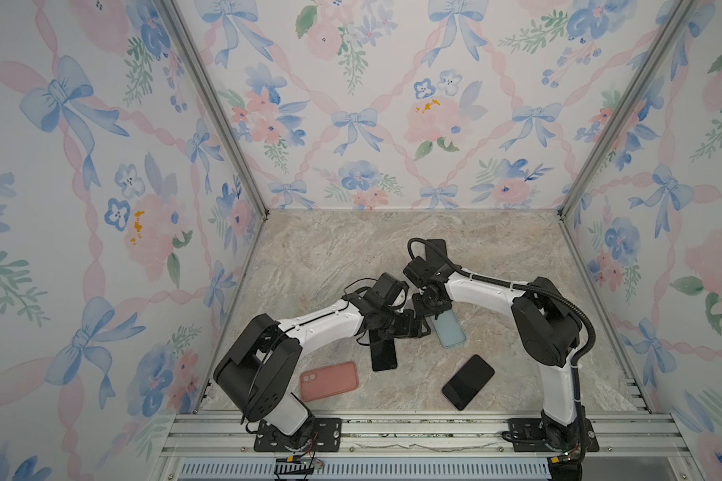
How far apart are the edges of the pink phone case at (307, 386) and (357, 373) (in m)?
0.134
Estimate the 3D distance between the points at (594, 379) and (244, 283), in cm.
108.7
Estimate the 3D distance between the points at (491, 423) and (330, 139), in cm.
94.2
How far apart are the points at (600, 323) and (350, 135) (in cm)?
98.0
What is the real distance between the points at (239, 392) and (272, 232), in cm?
79.9
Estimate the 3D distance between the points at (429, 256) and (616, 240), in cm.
58.6
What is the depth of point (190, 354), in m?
0.837
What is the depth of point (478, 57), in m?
0.851
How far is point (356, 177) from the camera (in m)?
1.158
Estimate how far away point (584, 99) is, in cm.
93.1
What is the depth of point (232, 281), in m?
1.057
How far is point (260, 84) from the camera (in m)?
0.894
